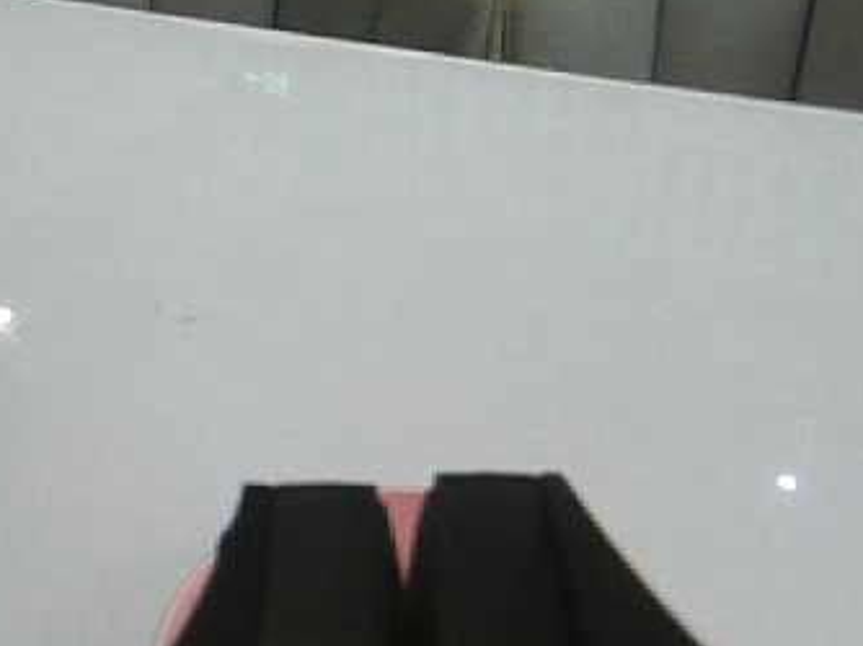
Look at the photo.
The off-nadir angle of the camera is 58 degrees.
